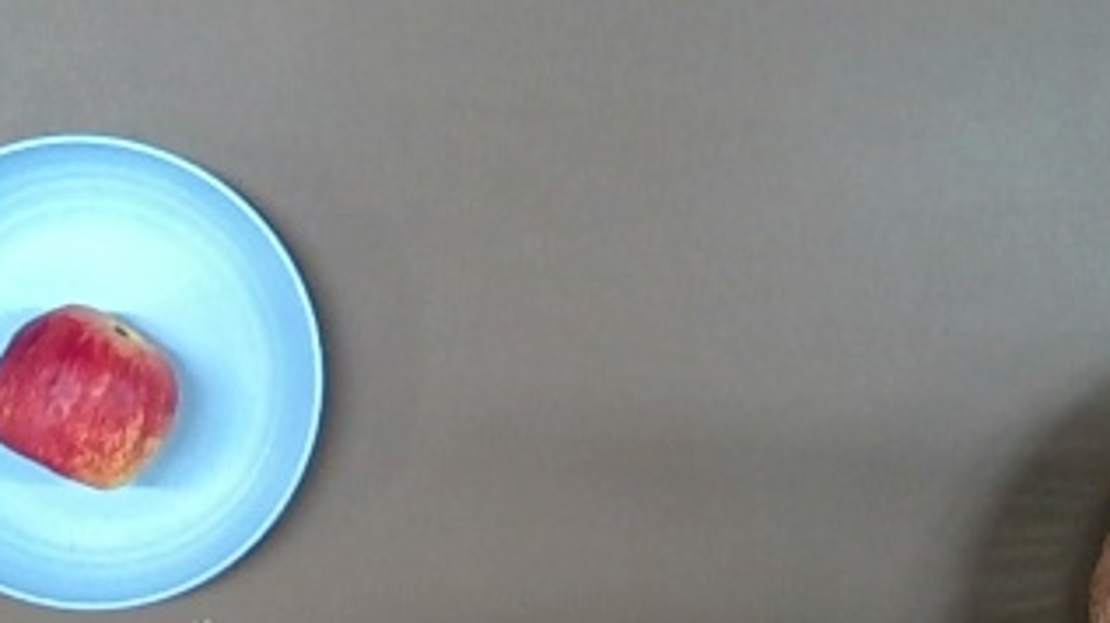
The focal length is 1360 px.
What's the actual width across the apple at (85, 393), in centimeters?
6.8 cm.

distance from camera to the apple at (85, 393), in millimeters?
521 mm.

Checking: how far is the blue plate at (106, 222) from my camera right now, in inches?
22.5 in.

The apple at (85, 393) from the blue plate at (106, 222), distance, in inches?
3.6 in.

